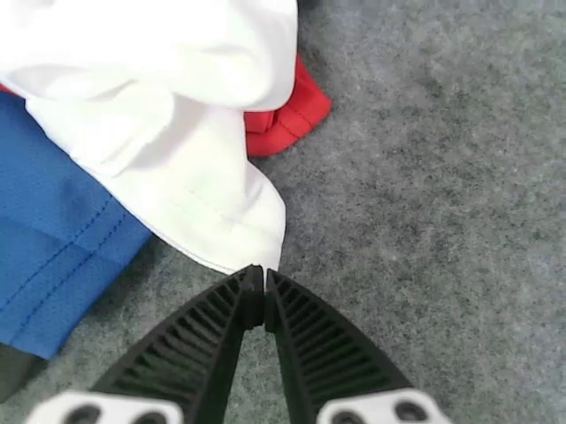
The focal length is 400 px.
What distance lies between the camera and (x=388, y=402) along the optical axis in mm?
72

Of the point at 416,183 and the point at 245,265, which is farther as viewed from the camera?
the point at 416,183

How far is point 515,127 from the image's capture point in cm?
16.3

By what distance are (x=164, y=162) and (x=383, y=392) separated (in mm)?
96

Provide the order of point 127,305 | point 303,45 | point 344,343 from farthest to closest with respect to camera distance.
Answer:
point 303,45 → point 127,305 → point 344,343

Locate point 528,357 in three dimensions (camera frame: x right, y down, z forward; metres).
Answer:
(0.087, 0.053, 0.147)

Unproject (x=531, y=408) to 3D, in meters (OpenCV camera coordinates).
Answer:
(0.087, 0.071, 0.143)

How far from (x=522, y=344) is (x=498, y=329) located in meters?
0.01

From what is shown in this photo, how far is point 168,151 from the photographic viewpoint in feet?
0.43

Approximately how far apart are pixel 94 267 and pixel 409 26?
0.15m

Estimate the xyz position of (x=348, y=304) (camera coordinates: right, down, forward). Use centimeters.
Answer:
(2.1, 3.4, 14.5)

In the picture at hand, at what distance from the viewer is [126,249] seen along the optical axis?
0.441ft

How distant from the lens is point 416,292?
14.8 cm

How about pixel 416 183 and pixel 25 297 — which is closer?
pixel 25 297

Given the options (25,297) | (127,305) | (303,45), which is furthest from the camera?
(303,45)

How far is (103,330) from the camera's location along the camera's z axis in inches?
5.43

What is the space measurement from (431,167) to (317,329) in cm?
9.1

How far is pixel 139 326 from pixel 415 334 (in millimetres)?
98

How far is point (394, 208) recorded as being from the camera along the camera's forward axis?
153 millimetres

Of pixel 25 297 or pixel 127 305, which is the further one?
pixel 127 305

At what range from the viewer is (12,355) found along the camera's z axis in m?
0.13

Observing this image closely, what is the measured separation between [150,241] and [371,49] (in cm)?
11.6

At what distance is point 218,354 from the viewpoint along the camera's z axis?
3.47 inches
